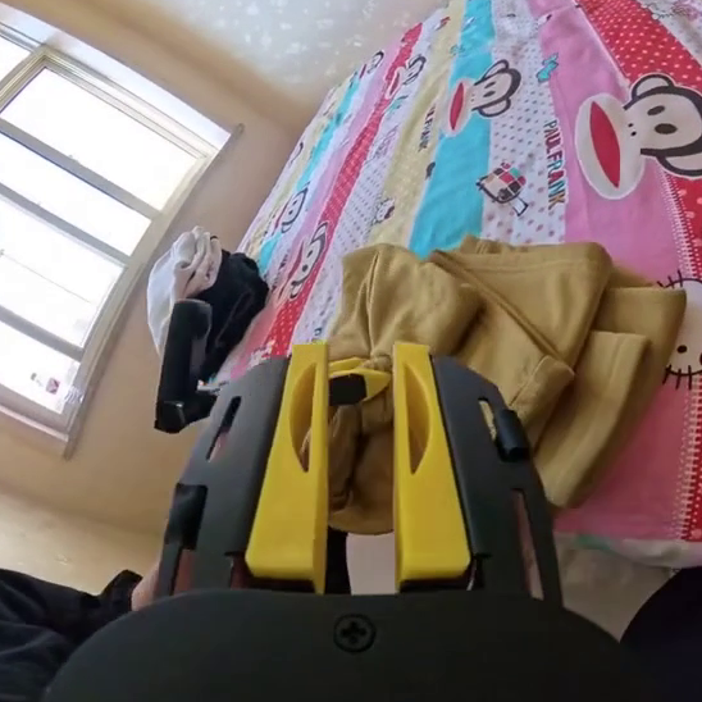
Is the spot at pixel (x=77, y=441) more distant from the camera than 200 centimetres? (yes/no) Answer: No
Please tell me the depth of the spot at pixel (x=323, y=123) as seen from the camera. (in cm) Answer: Roughly 119 centimetres.
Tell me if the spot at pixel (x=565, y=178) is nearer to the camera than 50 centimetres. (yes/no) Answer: Yes
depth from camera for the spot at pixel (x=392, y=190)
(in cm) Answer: Roughly 55 centimetres from the viewpoint.
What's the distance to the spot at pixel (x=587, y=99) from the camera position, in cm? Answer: Maybe 31 centimetres.
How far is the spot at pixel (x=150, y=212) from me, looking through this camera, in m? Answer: It's about 1.47 metres away.
